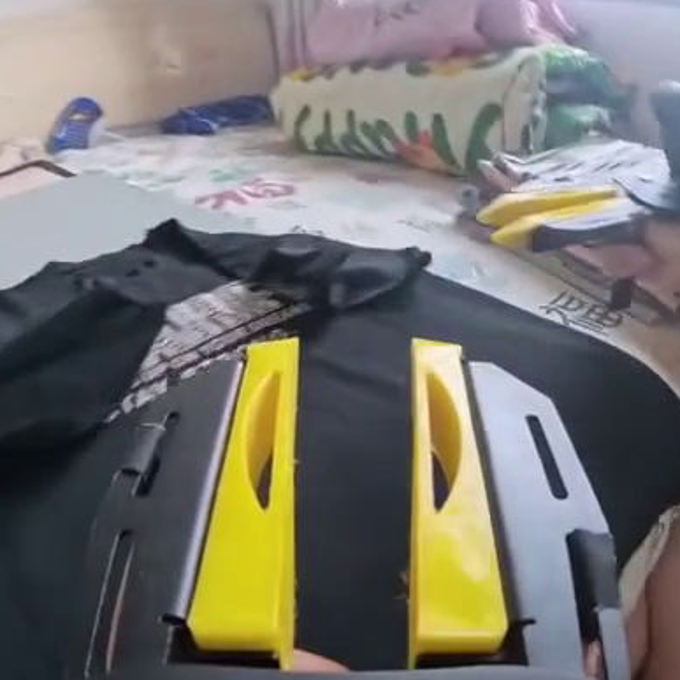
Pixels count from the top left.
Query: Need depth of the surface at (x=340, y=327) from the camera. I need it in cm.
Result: Approx. 62.5 cm.
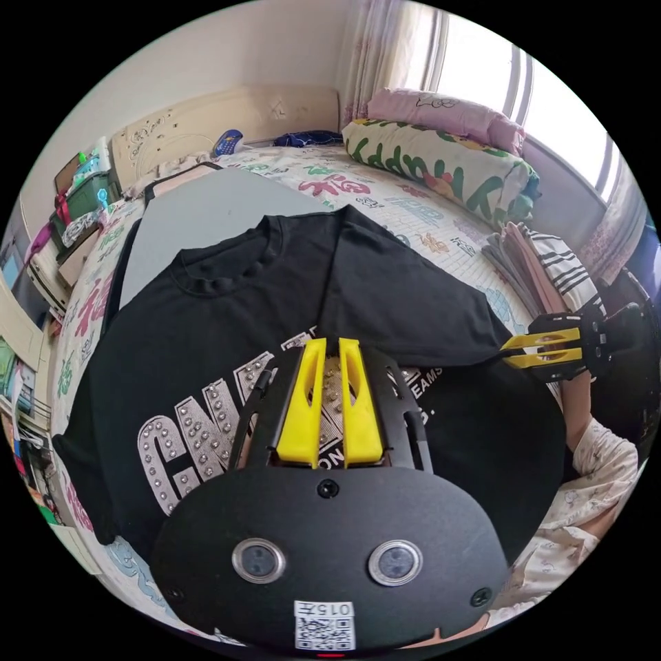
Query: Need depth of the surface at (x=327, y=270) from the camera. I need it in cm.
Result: Approx. 33.9 cm.
